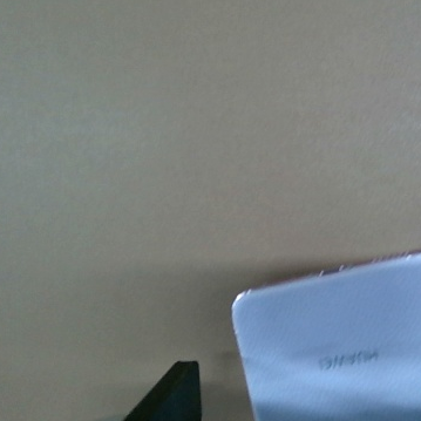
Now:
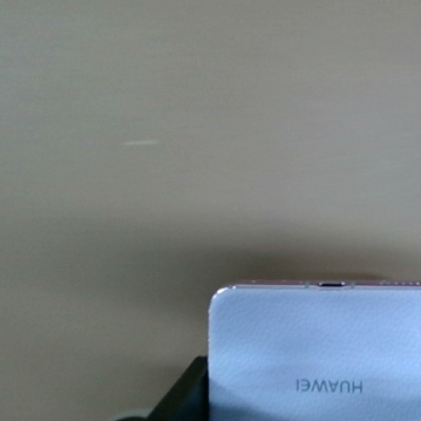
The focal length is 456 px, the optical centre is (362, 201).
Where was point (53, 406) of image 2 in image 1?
[364, 200]
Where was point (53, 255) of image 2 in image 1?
[323, 35]
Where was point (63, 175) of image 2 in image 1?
out of view
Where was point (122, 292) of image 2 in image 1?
[409, 54]
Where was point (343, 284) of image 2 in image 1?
moved
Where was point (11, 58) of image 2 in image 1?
out of view
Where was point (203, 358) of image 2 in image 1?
on the gripper
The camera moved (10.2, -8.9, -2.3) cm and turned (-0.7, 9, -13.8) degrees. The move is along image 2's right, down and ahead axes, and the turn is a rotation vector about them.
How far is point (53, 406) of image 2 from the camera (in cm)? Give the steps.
Same point in image 1: (364, 200)
Lens distortion: small
With the camera's turn undone = (364, 200) rotated by (0.7, -9, 13.8) degrees = (293, 186)
Shift in x = 293 - 53 = 240 px
Pixels from centre = 293 - 362 = -69 px
Depth = (focal length * move right - pixels from centre * move ahead) / shift = (456 * 10.2 - (-69) * (-2.3)) / 240 = (4651.2 - 158.7) / 240 = 4492.5 / 240 = 18.7 cm
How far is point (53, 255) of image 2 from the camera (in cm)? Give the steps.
Same point in image 1: (323, 35)
Lens distortion: small
With the camera's turn undone = (323, 35) rotated by (0.7, -9, 13.8) degrees = (293, 12)
Shift in y = 12 - 255 = -243 px
Pixels from centre = 12 - 201 = -189 px
Depth = (focal length * move down - pixels from centre * move ahead) / shift = (456 * (-8.9) - (-189) * (-2.3)) / (-243) = (-4058.4 - 434.7) / (-243) = -4493.1 / (-243) = 18.5 cm
